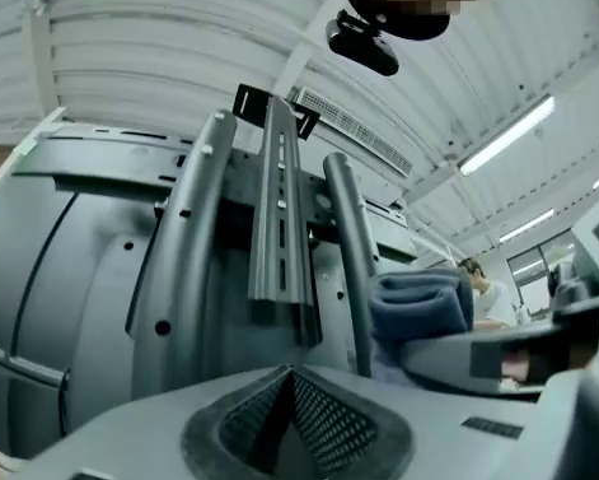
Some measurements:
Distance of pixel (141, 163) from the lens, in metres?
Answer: 0.207 m
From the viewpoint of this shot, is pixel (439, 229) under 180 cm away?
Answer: Nope
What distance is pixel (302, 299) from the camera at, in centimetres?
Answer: 20.3 cm
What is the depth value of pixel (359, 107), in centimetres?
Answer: 144.8 cm
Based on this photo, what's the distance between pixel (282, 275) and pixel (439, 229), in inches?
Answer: 134.4 in
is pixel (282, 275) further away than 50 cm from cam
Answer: Nope
